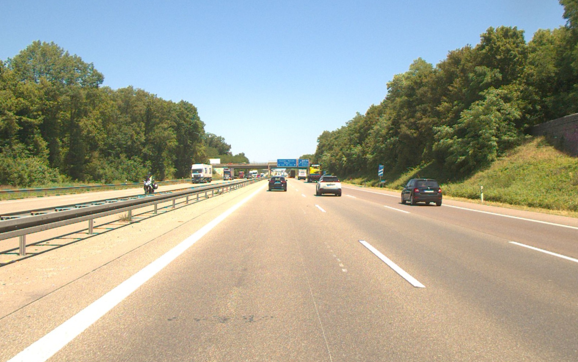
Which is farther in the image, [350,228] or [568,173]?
[568,173]

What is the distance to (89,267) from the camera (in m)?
9.75

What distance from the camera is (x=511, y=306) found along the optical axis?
282 inches

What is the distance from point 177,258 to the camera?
1096 centimetres

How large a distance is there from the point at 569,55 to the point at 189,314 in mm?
52033

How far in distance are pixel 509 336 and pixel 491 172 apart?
45.6 metres

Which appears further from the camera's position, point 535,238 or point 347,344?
point 535,238

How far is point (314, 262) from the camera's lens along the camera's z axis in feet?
34.7

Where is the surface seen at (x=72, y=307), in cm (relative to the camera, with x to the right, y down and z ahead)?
(-248, 138, 681)

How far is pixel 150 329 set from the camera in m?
5.88

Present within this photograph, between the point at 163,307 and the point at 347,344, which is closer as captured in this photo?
the point at 347,344

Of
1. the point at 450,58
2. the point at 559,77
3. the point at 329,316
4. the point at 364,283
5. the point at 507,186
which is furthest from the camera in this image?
the point at 450,58

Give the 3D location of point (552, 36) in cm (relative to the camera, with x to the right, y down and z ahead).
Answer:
(2804, -1464, 6280)

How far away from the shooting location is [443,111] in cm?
6263

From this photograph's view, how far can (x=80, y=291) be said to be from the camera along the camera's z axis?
7.74m

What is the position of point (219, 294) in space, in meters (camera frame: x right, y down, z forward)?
(-0.90, 1.39, 7.67)

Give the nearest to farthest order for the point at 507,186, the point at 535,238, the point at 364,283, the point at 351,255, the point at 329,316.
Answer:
the point at 329,316
the point at 364,283
the point at 351,255
the point at 535,238
the point at 507,186

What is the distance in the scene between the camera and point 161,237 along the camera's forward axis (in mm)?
14382

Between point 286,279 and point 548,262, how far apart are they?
523 cm

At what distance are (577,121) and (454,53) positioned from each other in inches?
1098

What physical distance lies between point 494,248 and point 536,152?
3578 cm

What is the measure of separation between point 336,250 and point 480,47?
49.3m

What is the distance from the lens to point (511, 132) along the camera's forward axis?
50.9m
